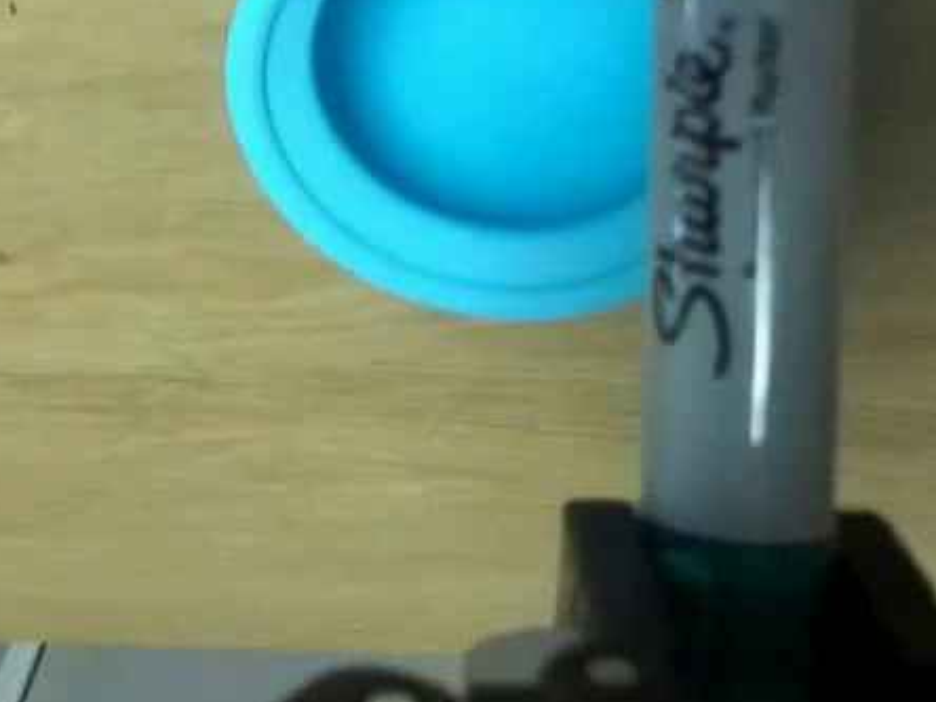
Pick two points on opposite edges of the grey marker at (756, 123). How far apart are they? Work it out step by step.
Physical span ≈ 1.9 cm
Opposite edges: (654, 120), (850, 127)
Apparent span = √((850 − 654)² + (127 − 120)²) = 196 px
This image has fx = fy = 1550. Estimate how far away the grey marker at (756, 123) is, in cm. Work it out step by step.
Depth = focal length × physical span / apparent span = 1550 × 1.9 / 196 = 15.0 cm
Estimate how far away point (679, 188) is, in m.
0.15
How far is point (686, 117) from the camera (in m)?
0.15
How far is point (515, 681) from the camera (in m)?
0.13
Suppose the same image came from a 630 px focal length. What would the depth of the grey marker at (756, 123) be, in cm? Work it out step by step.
Depth = focal length × physical span / apparent span = 630 × 1.9 / 196 = 6.1 cm
